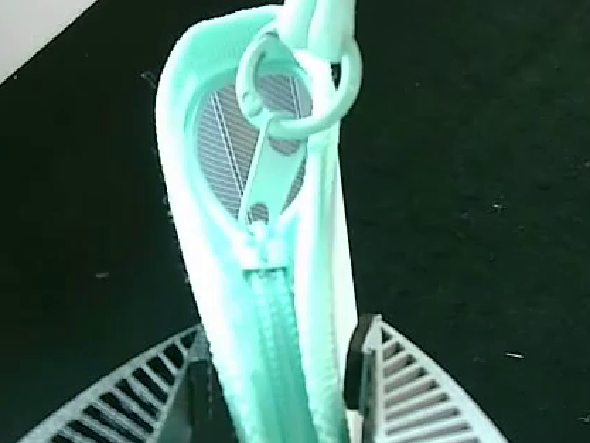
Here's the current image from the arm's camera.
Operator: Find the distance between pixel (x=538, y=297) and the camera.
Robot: 12.4 inches
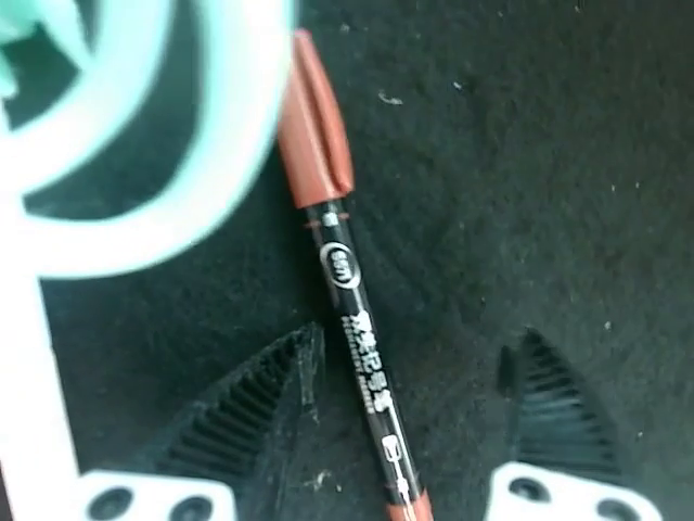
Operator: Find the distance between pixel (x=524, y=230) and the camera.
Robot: 5.9 inches
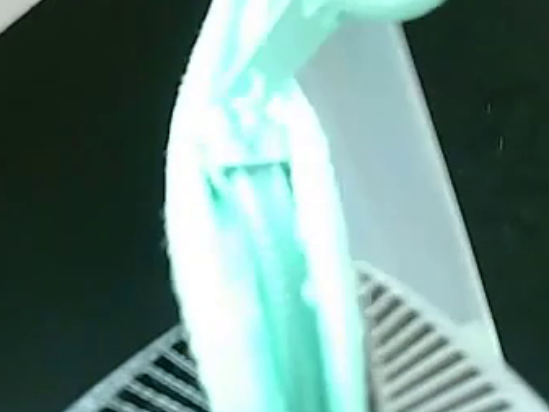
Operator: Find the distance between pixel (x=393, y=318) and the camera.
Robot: 4.6 inches
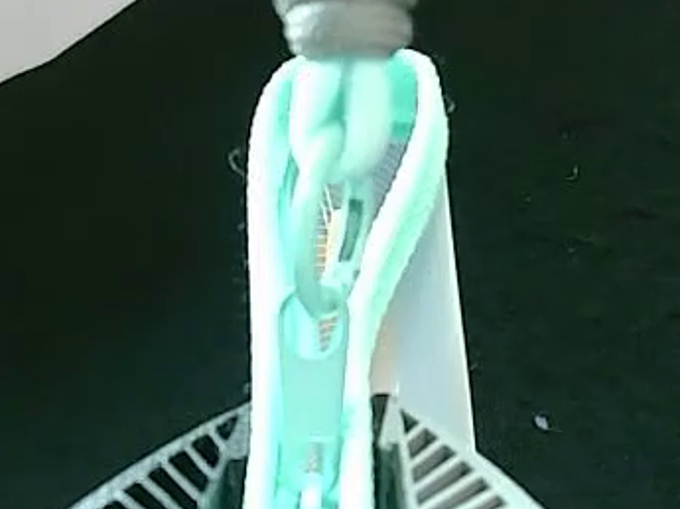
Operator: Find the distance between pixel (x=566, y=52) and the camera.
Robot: 15.8 inches
